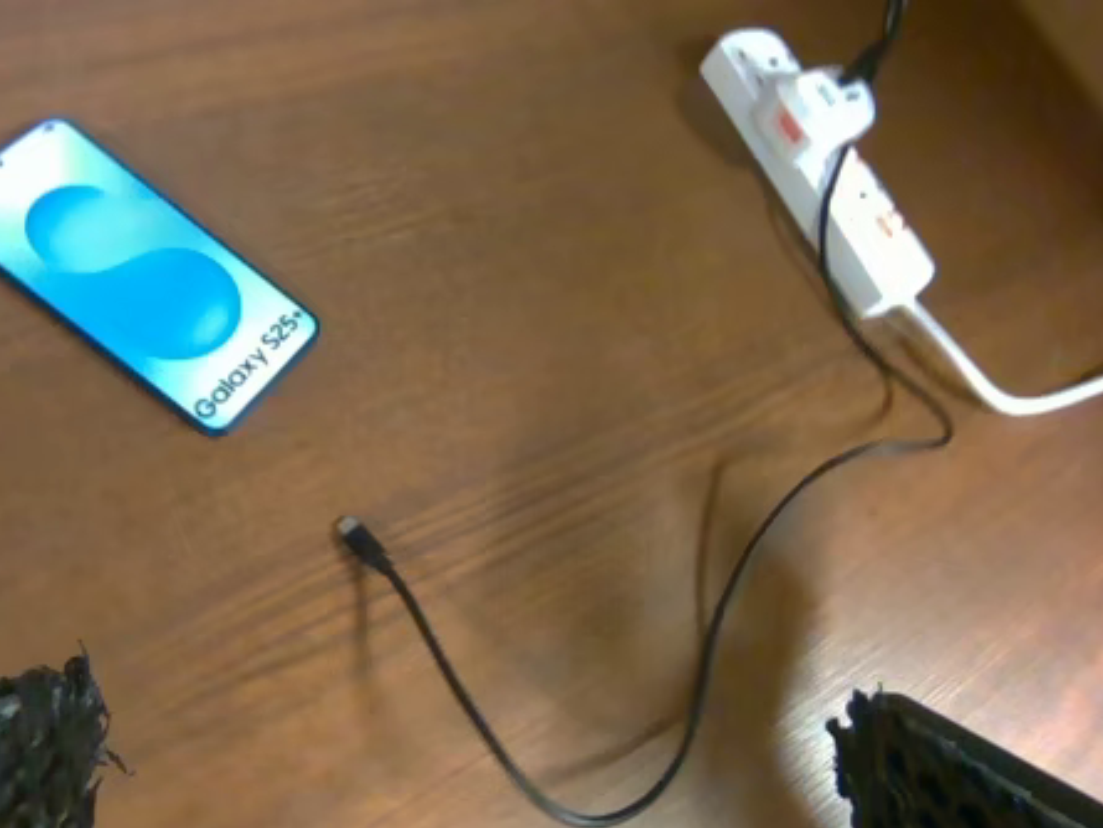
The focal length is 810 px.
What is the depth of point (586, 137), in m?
0.485
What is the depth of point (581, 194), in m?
0.468
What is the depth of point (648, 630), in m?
0.386
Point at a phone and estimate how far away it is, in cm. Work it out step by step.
Pixel: (135, 276)
Opposite edges: (77, 329), (174, 206)
Apparent span = sqrt((174 - 77)^2 + (329 - 206)^2) = 157 px
True span ≈ 7.3 cm
Distance from the camera = focal length * true span / apparent span = 810 * 7.3 / 157 = 37.7 cm
